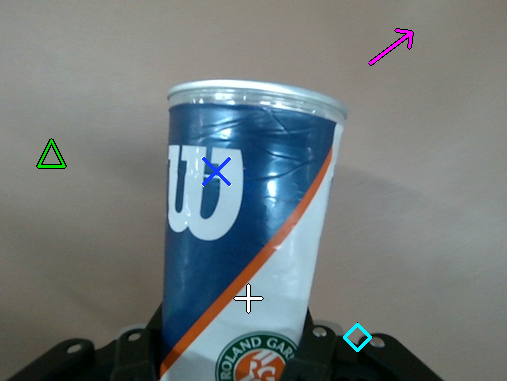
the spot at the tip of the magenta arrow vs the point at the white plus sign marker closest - the point at the white plus sign marker
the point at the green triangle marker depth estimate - 26 centimeters
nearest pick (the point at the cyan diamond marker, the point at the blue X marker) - the point at the blue X marker
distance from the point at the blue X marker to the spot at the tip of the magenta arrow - 22 centimeters
